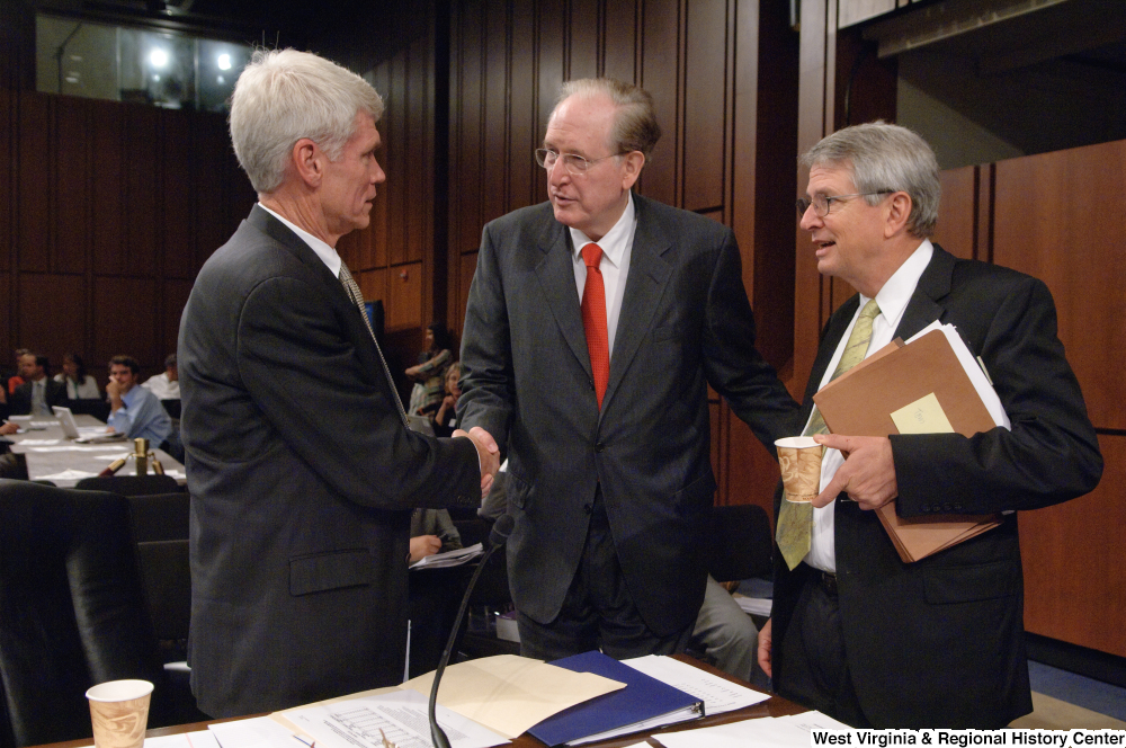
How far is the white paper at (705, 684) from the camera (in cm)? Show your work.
Opposite edges: (621, 661), (743, 706)
Actual size ≈ 21.1 cm
Size in pixels = sqrt((743 - 621)^2 + (706 - 661)^2) = 130 px
Focal length ≈ 920 px
Distance = focal length * actual size / size in pixels = 920 * 21.1 / 130 = 149.3 cm
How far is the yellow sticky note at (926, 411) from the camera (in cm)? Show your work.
Opposite edges: (898, 433), (943, 410)
Actual size ≈ 8.6 cm
Size in pixels = sqrt((943 - 898)^2 + (433 - 410)^2) = 51 px
Distance = focal length * actual size / size in pixels = 920 * 8.6 / 51 = 155.1 cm
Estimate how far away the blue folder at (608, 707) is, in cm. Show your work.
Opposite edges: (527, 732), (694, 696)
Actual size ≈ 24.6 cm
Size in pixels = sqrt((694 - 527)^2 + (732 - 696)^2) = 171 px
Distance = focal length * actual size / size in pixels = 920 * 24.6 / 171 = 132.4 cm
